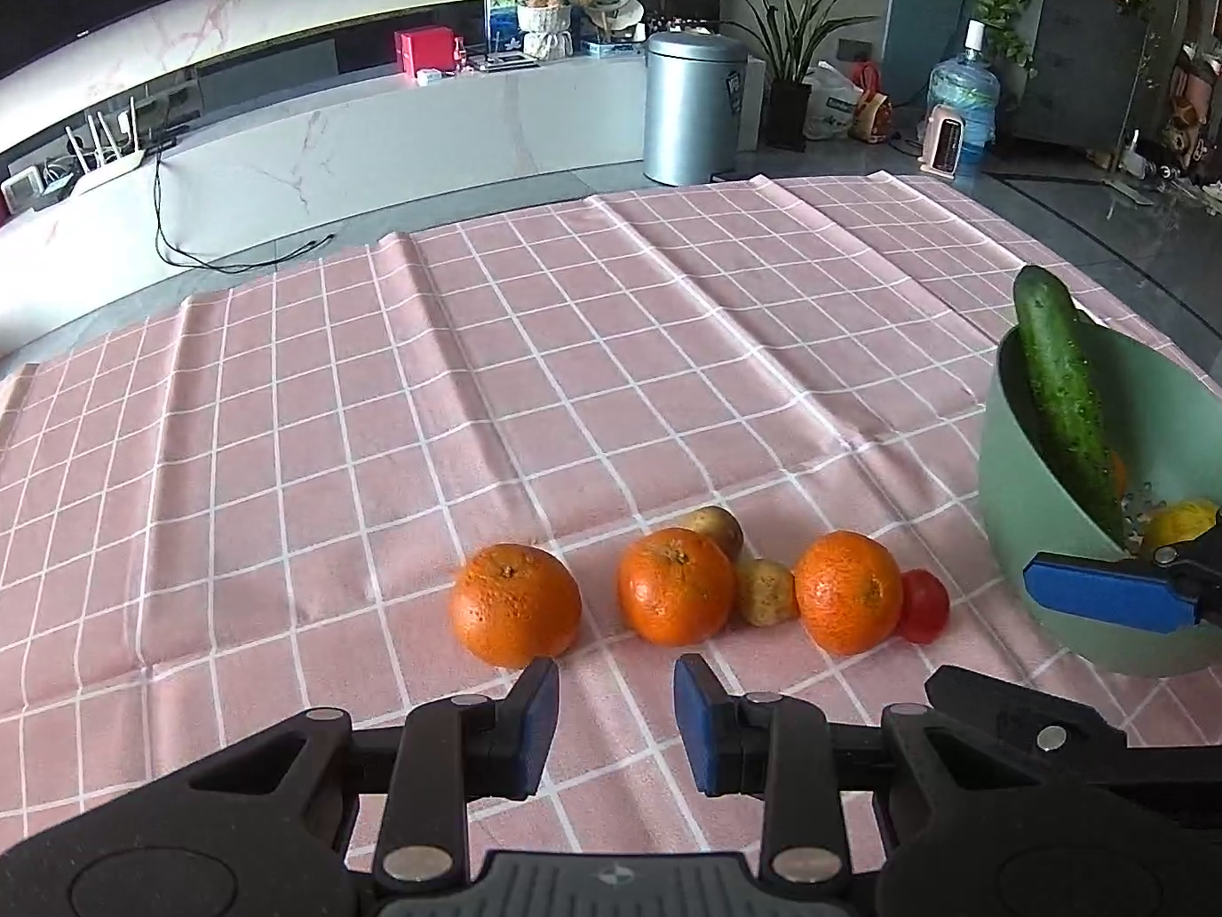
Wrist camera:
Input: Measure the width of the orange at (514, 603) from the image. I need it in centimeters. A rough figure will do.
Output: 5 cm
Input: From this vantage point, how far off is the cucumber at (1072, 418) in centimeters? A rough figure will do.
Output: 25 cm
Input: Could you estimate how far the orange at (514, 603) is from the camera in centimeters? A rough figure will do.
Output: 22 cm
